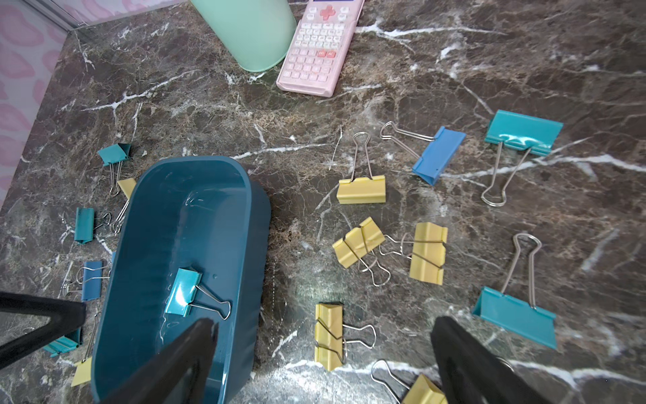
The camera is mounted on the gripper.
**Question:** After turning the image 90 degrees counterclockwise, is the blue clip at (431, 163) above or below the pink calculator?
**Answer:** above

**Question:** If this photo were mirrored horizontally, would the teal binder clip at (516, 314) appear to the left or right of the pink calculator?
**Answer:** left

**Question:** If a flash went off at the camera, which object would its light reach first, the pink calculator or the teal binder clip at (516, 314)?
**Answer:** the teal binder clip

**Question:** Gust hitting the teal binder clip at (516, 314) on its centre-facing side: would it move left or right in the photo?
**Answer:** right

